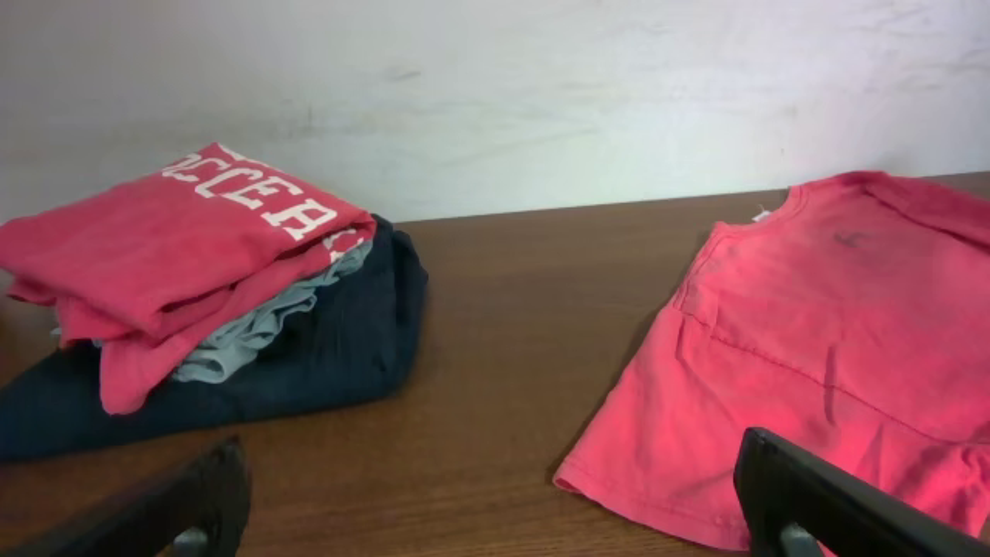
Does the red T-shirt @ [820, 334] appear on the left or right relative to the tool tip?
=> right
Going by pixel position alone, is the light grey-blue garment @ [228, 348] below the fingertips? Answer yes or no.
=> no
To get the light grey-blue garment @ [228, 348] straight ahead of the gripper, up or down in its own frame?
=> down
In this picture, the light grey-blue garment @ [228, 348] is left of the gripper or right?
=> left
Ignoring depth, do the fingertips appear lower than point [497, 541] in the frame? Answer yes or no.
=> no
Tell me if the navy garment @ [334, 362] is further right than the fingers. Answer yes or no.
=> no
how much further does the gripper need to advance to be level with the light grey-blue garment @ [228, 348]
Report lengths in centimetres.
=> ~19 centimetres
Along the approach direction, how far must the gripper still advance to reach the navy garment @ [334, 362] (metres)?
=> ~0.21 metres
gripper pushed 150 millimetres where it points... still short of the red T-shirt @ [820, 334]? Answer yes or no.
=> yes
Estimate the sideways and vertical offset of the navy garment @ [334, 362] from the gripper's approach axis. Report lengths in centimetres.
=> left 11 centimetres; down 13 centimetres
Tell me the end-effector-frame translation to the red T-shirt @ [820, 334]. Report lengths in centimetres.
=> right 25 centimetres; down 13 centimetres; forward 25 centimetres
